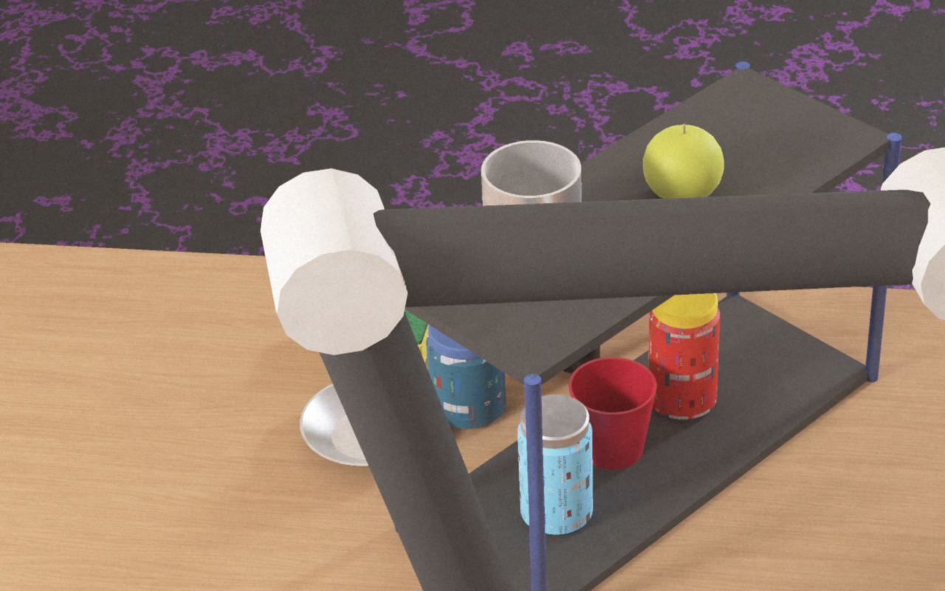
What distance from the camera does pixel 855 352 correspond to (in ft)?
7.787

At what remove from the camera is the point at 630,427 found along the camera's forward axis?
85.75 inches

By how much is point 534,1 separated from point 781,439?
2.396 meters

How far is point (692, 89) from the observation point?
4227 millimetres

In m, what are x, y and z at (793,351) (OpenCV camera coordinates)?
(0.351, 0.061, 2.360)

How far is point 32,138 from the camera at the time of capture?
4186mm

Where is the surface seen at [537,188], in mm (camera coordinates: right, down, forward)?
(61, -101, 2036)

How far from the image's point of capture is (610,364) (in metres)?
2.229

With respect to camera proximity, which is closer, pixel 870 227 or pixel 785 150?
pixel 870 227

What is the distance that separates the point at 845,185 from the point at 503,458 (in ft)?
6.122

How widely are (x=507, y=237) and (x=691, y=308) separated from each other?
0.669 m

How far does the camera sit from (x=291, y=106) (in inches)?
166.81

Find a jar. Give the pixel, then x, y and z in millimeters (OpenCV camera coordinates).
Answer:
(685,354), at (219, 61, 2216)

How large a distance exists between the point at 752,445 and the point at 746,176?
307 millimetres

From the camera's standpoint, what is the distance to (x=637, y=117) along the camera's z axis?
4156mm

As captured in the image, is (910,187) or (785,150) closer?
(910,187)

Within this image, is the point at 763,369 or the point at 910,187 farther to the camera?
the point at 763,369

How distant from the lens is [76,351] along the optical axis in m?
2.432
